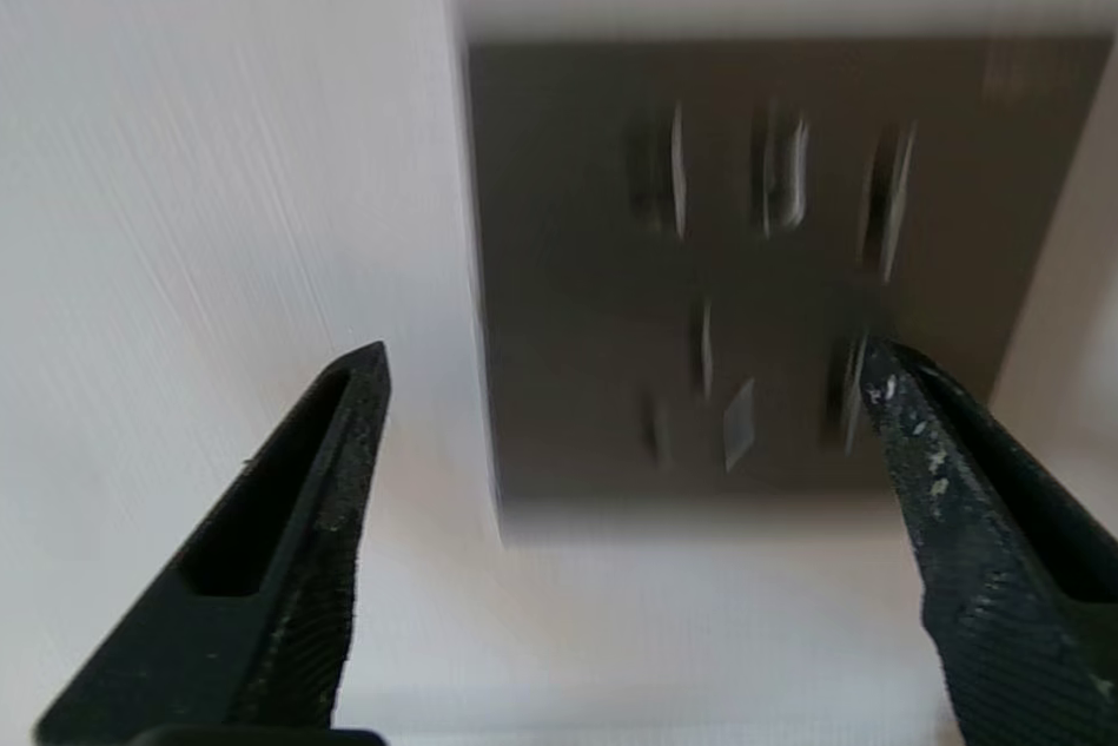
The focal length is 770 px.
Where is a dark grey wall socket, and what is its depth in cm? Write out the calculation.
Location: (756, 198)
Endpoints: (480, 277), (1032, 268)
Apparent size = √((1032 − 480)² + (277 − 268)²) = 552 px
True size ≈ 9.5 cm
Depth = focal length × true size ÷ apparent size = 770 × 9.5 ÷ 552 = 13.3 cm
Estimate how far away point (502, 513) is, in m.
0.163
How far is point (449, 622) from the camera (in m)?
0.179
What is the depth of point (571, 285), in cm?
13.5
